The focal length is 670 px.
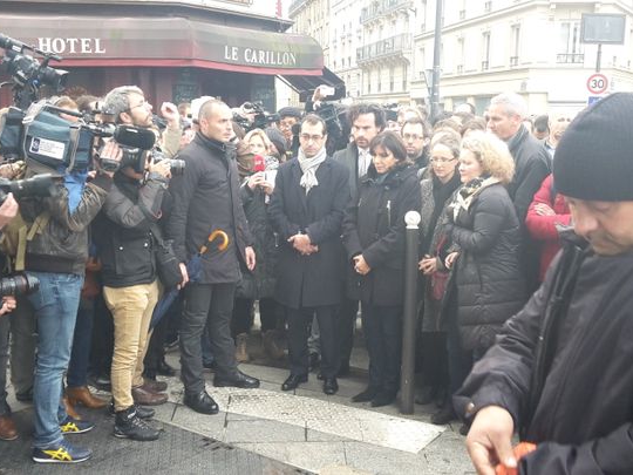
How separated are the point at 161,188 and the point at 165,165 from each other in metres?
0.21

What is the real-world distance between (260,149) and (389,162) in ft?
5.63

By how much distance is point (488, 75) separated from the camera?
35001 millimetres

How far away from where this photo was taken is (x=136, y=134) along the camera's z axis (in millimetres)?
4098

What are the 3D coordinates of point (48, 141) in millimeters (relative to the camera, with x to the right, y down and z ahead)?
(-1528, -548, 3818)

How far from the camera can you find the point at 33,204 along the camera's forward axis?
387 cm

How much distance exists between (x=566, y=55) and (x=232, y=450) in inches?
1207

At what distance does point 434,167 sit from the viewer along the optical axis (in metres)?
5.31

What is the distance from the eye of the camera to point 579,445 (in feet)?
5.33

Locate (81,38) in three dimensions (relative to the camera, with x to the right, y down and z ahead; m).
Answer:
(-4.63, -3.93, 13.20)

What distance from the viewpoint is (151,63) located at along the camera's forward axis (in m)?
13.5

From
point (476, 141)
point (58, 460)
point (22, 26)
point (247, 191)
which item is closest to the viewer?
point (58, 460)

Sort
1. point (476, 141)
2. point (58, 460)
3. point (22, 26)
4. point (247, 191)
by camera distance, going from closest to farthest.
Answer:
1. point (58, 460)
2. point (476, 141)
3. point (247, 191)
4. point (22, 26)

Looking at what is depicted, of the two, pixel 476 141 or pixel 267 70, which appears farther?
pixel 267 70

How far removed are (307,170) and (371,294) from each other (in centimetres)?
114

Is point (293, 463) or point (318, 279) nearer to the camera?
point (293, 463)

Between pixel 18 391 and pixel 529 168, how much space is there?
13.6 feet

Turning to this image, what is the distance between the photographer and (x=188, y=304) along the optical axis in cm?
502

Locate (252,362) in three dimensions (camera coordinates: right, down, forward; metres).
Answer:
(-0.60, 1.17, 6.27)

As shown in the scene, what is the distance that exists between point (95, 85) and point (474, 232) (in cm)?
1150

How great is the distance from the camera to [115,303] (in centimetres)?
439

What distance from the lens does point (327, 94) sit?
7724 millimetres

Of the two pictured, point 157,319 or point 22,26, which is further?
point 22,26
